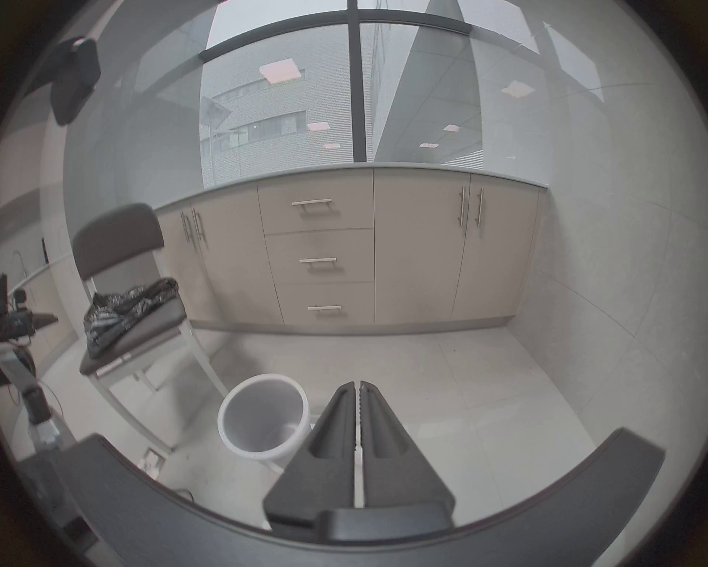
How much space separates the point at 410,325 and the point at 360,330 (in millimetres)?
264

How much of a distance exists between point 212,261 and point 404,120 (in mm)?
1347

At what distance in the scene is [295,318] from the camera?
0.906 m

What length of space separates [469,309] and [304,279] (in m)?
0.791

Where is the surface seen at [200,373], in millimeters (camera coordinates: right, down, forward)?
(-758, 443, 734)

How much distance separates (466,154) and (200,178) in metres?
1.911

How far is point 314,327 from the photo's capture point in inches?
38.75

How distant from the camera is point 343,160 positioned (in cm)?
107.9

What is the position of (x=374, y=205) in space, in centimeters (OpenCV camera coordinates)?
(7.5, -28.6, 66.7)

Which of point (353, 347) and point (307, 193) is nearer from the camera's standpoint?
point (307, 193)

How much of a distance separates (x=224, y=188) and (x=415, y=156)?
108.1cm

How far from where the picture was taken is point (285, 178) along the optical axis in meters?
0.636

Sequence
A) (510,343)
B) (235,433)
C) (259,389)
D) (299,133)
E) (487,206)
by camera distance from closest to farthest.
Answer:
(235,433), (259,389), (487,206), (510,343), (299,133)

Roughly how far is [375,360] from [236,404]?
59.3 cm

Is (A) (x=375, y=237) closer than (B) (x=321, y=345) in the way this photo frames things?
Yes

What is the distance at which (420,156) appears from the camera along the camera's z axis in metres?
1.032

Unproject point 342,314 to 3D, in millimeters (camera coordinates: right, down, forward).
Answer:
(-50, 143, 880)

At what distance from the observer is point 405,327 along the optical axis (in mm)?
964

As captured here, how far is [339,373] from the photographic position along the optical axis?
2.552 ft

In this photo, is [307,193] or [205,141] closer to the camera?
[307,193]

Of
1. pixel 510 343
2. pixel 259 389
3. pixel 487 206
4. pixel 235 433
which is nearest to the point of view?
pixel 235 433

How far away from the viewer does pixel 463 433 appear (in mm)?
480

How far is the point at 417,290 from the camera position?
2.648 ft
